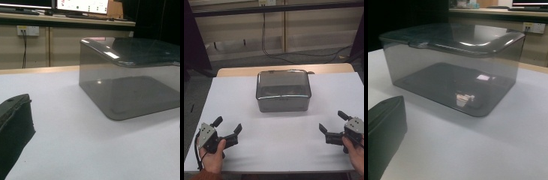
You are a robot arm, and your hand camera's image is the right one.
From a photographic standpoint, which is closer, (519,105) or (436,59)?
(436,59)

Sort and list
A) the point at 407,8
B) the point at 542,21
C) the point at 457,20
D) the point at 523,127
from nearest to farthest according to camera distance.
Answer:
the point at 523,127
the point at 542,21
the point at 407,8
the point at 457,20

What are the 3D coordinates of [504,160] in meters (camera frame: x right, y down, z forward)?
(0.053, 0.079, 0.179)

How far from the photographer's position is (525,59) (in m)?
1.460

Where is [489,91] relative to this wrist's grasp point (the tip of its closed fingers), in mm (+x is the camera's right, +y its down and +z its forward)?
(28, -4, 120)

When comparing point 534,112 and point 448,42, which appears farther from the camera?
point 534,112

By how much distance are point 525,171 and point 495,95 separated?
0.118m

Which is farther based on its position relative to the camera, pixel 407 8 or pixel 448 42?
pixel 407 8

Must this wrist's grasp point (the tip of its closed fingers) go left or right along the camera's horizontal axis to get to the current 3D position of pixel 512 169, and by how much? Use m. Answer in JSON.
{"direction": "right", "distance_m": 0.040}

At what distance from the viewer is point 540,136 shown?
20.7 centimetres

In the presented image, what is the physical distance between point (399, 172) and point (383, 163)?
12.4cm

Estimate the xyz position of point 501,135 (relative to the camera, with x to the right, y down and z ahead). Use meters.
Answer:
(0.057, 0.060, 0.212)

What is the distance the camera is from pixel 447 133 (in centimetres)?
22.2

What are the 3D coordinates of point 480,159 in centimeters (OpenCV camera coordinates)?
(2.6, 7.9, 18.3)

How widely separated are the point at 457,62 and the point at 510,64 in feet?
0.350

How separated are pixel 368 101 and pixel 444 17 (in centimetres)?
122.4

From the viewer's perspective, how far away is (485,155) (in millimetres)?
186

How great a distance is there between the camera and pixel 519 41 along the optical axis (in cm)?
27.5

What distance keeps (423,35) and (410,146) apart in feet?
0.557

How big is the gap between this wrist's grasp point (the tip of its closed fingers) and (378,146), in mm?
68

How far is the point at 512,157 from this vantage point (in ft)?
0.598

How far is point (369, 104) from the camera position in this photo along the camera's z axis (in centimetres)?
28.9

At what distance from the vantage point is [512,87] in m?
0.322

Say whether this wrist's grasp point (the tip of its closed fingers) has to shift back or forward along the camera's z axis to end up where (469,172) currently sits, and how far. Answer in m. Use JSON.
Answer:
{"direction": "forward", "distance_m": 0.058}

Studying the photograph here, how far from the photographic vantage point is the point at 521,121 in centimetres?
23.3

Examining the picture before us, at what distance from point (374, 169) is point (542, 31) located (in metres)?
1.497

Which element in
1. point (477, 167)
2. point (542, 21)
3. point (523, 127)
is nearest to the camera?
point (477, 167)
